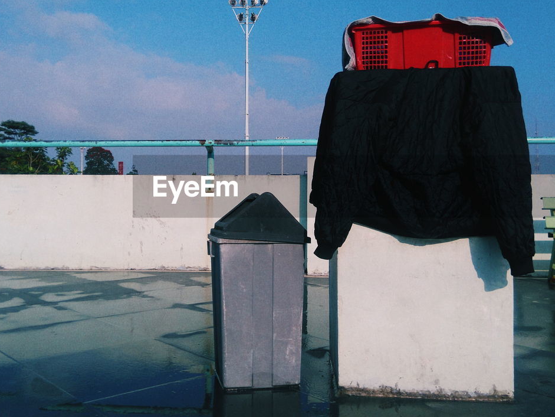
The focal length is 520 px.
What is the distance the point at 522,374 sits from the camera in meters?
3.71

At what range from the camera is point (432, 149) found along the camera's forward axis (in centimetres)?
312

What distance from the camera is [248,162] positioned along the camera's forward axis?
8027 millimetres

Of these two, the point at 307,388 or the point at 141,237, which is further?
the point at 141,237

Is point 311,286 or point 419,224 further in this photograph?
point 311,286

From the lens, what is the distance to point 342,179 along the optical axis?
3.08 metres

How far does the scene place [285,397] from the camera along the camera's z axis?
127 inches

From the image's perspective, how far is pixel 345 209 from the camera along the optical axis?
3098mm

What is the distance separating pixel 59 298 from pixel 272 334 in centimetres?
367

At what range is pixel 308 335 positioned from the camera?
4.68m

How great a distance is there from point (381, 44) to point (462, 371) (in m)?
2.03

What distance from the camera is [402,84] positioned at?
3.12 meters

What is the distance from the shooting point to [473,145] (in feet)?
9.91

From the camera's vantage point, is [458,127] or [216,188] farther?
[216,188]

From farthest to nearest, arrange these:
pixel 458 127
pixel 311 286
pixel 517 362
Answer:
1. pixel 311 286
2. pixel 517 362
3. pixel 458 127

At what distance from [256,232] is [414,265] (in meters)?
0.97

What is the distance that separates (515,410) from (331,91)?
2102mm

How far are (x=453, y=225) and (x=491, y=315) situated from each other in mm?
585

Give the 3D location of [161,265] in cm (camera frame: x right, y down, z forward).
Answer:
(-177, 86, 785)

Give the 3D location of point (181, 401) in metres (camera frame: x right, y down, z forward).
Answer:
(-0.57, 1.14, 3.10)

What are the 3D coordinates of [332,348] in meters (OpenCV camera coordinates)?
(0.38, 0.97, 3.69)

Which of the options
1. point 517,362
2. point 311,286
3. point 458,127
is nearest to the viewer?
point 458,127

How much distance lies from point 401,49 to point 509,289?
157cm
